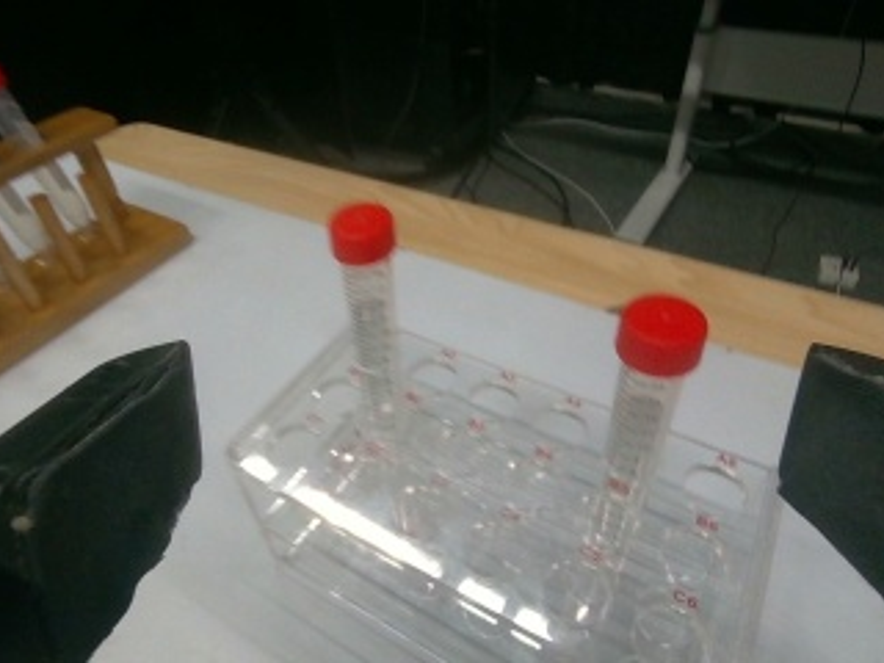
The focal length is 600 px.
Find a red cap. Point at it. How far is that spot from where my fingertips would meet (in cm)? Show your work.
Where the fingertips would meet: at (474, 365), depth: about 11.2 cm
Red cap: at (661, 321), depth: about 14.5 cm
Forward = object depth - fingertip depth = 14.5 - 11.2 = 3.3 cm
Right of the fingertips: about 4.8 cm
Down from the fingertips: about -0.9 cm
Straight-line distance = sqrt(forward^2 + right^2 + down^2) = sqrt(3.3^2 + 4.8^2 + (-0.9)^2) = 5.9 cm
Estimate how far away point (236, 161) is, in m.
0.544
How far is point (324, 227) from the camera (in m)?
0.416
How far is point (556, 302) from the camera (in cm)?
34.6
